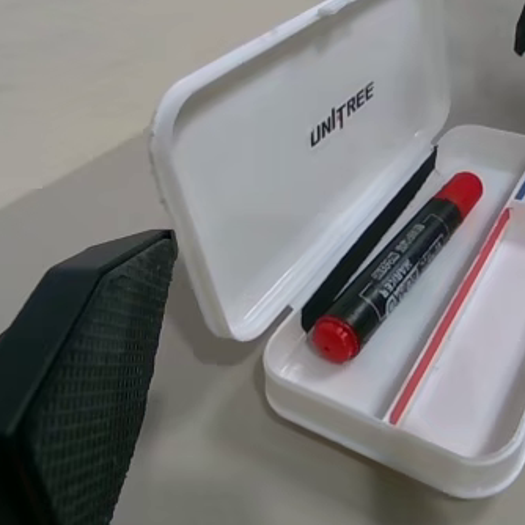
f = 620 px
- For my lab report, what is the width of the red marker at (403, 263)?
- Approx. 16mm
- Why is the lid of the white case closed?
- The lid of the white case isn't closed; it is open.
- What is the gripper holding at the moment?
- Nothing that can be seen.
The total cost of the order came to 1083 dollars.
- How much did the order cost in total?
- The order cost 1083 dollars in total.
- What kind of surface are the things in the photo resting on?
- They are resting on a plain, smooth greyish-beige surface.
